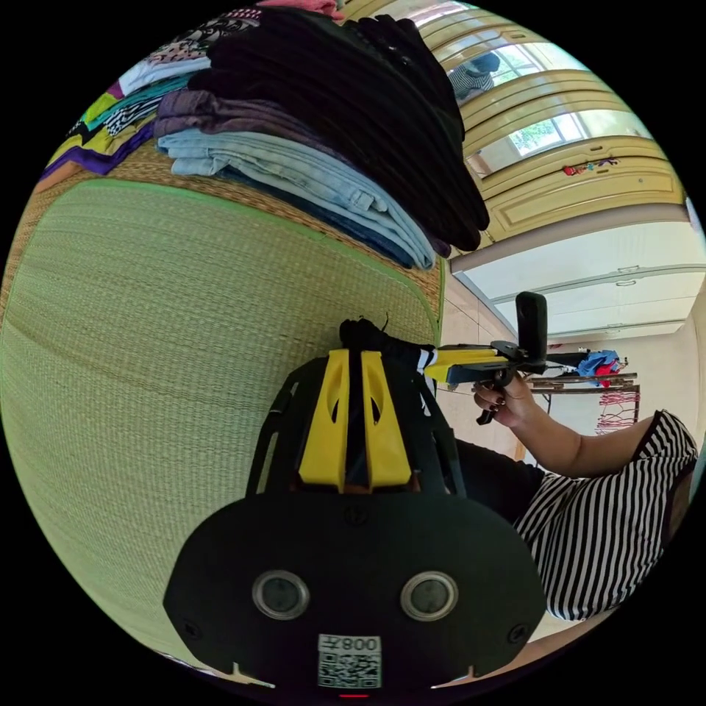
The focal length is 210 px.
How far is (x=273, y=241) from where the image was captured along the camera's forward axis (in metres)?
0.23

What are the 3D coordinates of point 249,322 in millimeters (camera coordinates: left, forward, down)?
(124, 216, -43)

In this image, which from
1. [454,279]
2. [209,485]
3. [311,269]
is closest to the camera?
[209,485]

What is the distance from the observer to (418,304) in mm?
362

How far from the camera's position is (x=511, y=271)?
60.93 inches

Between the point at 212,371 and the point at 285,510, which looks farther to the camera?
the point at 212,371

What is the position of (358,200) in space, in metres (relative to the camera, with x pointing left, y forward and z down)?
(-0.001, 0.230, -0.214)

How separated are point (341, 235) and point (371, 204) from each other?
2.73 inches

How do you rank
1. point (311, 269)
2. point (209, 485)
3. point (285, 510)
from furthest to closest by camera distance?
point (311, 269) > point (209, 485) > point (285, 510)

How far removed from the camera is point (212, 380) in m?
0.19

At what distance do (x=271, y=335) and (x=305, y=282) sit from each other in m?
0.09

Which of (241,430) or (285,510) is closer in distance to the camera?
(285,510)

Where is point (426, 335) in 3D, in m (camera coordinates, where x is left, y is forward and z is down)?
(-0.128, 0.369, -0.045)

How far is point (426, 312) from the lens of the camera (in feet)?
1.22

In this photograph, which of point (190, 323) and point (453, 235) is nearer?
point (190, 323)

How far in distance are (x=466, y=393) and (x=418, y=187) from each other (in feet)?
5.95

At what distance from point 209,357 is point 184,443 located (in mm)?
101

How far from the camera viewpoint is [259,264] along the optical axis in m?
0.22

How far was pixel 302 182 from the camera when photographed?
0.20 meters

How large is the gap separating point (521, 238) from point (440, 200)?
5.782 feet

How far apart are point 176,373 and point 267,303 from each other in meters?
0.13

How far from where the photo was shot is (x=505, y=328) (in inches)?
106.64

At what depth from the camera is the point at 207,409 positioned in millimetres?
185
